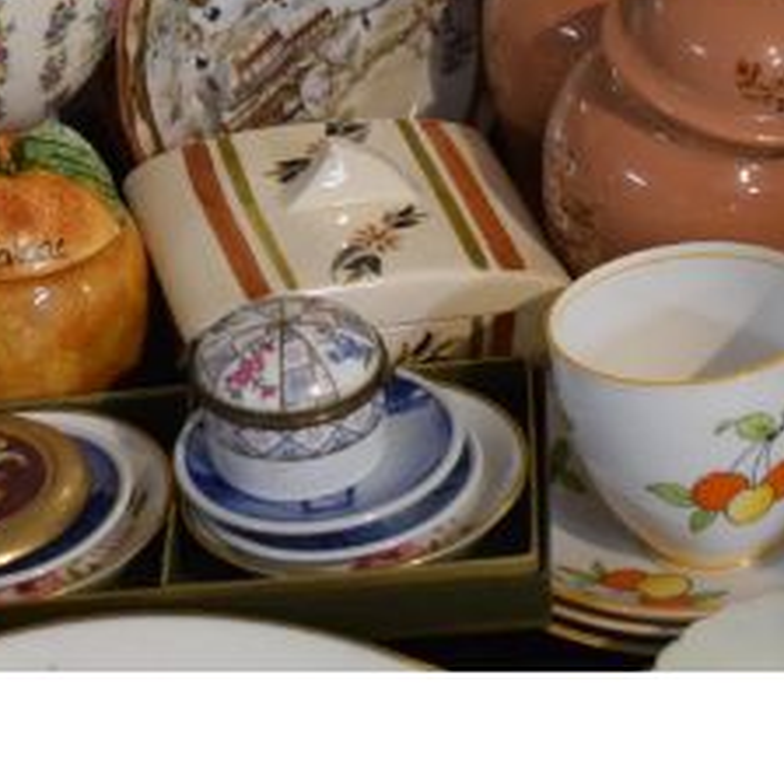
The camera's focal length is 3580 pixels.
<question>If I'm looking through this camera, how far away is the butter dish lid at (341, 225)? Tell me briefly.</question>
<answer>The butter dish lid at (341, 225) sits about 4.3 feet away.</answer>
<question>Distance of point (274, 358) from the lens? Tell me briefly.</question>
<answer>Point (274, 358) sits about 3.9 feet away.</answer>
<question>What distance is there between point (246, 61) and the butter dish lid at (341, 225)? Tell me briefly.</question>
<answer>Estimated: 0.4 feet.</answer>
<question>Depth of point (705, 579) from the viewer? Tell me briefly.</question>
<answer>It's roughly 4.0 feet from the lens.</answer>
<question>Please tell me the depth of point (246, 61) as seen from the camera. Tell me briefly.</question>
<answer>Somewhere near 4.6 feet.</answer>
